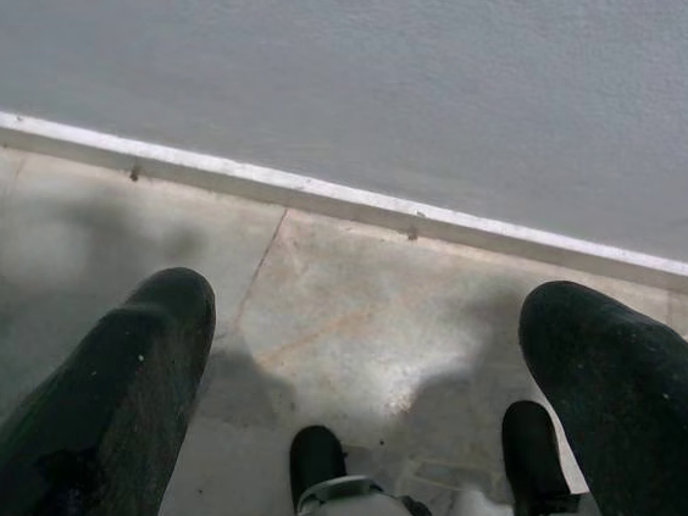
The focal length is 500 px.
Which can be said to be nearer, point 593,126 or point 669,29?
point 669,29

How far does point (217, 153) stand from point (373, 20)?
0.321m

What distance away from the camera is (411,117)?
0.404 meters

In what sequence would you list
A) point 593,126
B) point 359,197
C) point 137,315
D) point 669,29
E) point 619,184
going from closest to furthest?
1. point 137,315
2. point 669,29
3. point 593,126
4. point 619,184
5. point 359,197

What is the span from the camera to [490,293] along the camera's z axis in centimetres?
69.2

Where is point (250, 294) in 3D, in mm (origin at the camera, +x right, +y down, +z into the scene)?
(-126, 50, 667)

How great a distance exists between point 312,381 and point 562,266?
0.384 meters

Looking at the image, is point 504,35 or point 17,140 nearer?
point 504,35

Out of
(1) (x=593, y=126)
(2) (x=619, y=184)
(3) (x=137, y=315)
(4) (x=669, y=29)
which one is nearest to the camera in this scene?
(3) (x=137, y=315)

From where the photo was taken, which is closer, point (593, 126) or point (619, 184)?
point (593, 126)

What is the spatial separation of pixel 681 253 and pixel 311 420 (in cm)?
49.7

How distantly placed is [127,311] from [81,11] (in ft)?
1.174

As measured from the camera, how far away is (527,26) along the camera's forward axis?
0.277m

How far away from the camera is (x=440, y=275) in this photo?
0.691m

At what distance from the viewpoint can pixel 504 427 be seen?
25.97 inches

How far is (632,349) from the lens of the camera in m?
0.073

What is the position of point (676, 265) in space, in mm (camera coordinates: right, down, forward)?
(418, 9, 624)

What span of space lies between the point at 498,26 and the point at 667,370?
0.264 meters

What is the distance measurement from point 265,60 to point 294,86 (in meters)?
0.036

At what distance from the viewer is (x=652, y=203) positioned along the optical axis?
0.471 metres

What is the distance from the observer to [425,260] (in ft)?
2.272

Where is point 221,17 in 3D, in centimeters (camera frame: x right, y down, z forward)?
(-8.1, -16.0, 32.4)

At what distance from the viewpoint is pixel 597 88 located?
31.9cm
